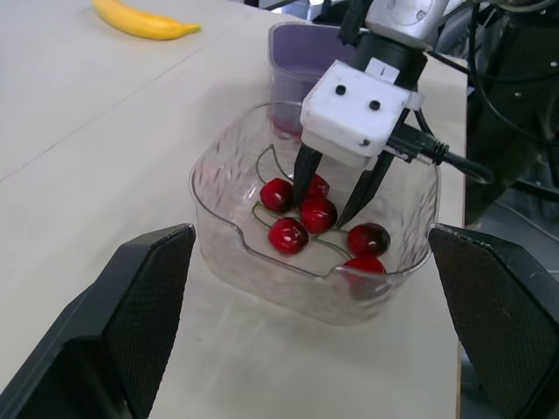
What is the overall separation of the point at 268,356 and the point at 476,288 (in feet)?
0.557

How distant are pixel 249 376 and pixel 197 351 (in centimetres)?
3.6

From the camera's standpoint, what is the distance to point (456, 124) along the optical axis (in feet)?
1.492

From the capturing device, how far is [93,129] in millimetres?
353

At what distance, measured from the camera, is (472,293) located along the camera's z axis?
0.080 metres

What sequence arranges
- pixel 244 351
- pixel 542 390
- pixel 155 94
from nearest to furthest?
pixel 542 390
pixel 244 351
pixel 155 94

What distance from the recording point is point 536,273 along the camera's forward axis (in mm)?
65

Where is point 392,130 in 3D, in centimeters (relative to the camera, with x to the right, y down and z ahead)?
(5.4, -3.8, 16.4)

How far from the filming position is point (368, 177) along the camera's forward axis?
25.8 centimetres

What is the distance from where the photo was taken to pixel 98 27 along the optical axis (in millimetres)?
520

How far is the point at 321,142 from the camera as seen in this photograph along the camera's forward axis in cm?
17.6

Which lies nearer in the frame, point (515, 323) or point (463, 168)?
point (515, 323)

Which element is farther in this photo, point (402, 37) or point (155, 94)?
point (155, 94)

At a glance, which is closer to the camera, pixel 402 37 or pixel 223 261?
pixel 402 37

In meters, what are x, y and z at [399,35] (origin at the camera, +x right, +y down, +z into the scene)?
(0.069, -0.100, 0.196)

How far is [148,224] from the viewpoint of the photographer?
10.93 inches

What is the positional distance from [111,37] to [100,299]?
56.1 cm

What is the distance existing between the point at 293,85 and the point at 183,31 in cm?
29.5

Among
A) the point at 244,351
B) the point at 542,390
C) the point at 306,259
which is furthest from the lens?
the point at 306,259

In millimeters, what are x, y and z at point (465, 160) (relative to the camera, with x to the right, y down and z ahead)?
(96, -25, 177)

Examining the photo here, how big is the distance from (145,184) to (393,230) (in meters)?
0.225

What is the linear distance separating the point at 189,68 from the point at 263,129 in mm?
207

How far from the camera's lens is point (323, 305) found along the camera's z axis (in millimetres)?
236
